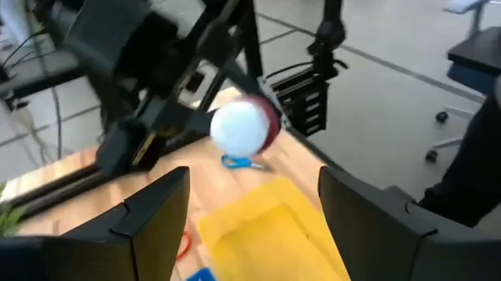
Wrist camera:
Verify: width of the white cap > 0.5 inches? Yep.
Of the white cap and the yellow tray, which has the smaller depth? The closer one is the white cap.
The yellow tray at column 266, row 238 to the white cap at column 240, row 125, how far? 16.9 inches
